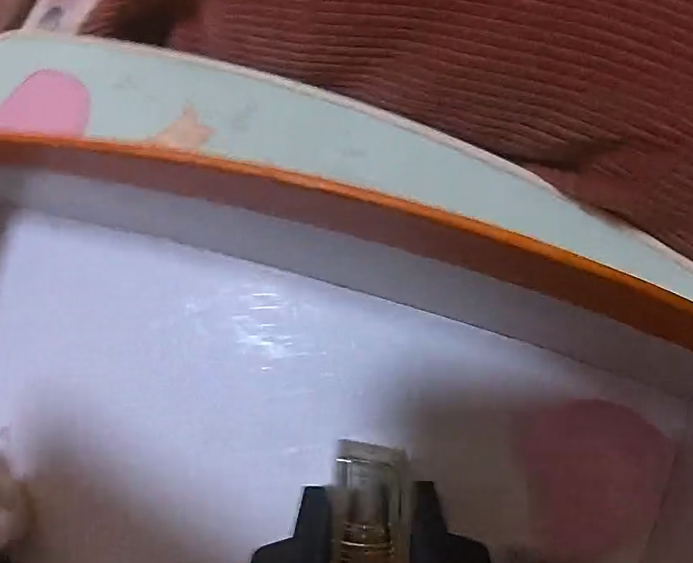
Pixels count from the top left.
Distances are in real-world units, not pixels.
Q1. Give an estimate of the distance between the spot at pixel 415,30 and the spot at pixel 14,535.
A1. ~198 millimeters

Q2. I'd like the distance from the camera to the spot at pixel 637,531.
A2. ~121 millimeters

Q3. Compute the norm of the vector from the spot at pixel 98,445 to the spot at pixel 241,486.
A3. ~49 millimeters

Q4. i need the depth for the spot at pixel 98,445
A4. ~139 millimeters

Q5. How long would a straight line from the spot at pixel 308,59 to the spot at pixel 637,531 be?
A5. ~176 millimeters

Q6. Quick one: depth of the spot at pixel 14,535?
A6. ~124 millimeters

